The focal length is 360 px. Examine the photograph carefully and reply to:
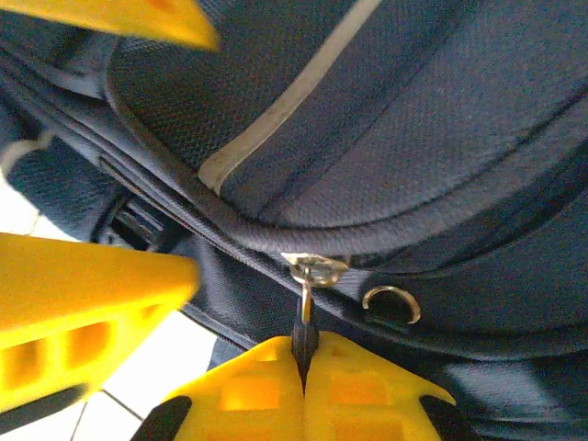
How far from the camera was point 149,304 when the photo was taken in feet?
0.286

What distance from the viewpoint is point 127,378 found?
0.198 metres

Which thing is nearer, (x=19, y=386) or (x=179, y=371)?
(x=19, y=386)

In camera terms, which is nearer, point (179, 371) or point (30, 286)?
point (30, 286)

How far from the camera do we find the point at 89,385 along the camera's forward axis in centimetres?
8.5

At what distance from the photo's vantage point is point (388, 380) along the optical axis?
6.8cm

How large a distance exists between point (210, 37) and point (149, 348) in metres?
0.172

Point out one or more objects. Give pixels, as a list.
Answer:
- metal zipper slider (312,269)

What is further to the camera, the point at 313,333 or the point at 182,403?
the point at 313,333

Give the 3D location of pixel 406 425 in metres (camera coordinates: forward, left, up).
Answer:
(0.056, -0.017, -0.031)

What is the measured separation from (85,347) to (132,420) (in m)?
0.138

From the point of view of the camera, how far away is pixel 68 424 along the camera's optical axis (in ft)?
0.679

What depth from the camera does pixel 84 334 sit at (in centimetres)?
8.4

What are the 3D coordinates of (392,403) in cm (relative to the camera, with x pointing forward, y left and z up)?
(6.1, -1.7, -3.0)

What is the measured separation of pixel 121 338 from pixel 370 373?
5.8 cm

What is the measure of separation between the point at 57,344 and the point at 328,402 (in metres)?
0.061

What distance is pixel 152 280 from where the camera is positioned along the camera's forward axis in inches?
3.59

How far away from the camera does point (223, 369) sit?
0.239ft
